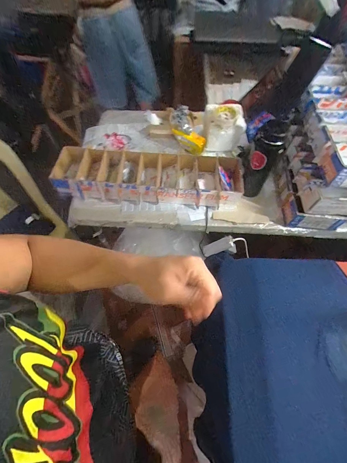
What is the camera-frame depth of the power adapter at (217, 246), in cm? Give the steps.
Edge pixels: (202, 250), (235, 246)
Physical size across the line of sight: about 12.2 cm
Apparent size = sqrt((235 - 202)^2 + (250 - 246)^2) = 33 px
Focal length: about 220 px
Depth = focal length * physical size / apparent size = 220 * 12.2 / 33 = 81.3 cm
